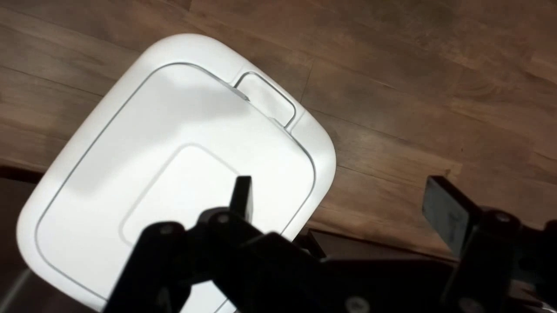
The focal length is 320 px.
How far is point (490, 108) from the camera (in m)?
1.140
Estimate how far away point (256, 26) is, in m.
0.964
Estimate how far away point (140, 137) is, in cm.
39.9
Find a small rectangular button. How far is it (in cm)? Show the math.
Pixel: (267, 101)
Endpoints: (242, 77), (291, 119)
Apparent span = sqrt((291 - 242)^2 + (119 - 77)^2) = 65 px
True span: about 8.6 cm
Distance from the camera = focal length * true span / apparent span = 320 * 8.6 / 65 = 42.3 cm
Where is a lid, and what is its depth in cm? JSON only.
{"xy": [209, 121], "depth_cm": 41.1}
